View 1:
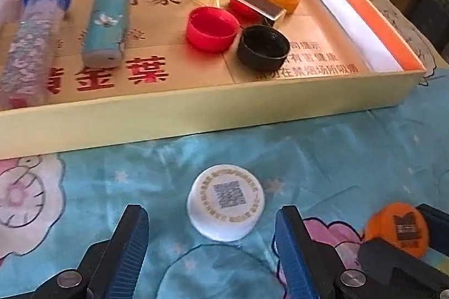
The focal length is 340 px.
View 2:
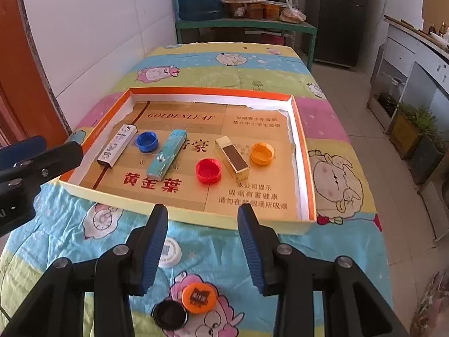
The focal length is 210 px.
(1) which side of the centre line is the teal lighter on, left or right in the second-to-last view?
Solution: left
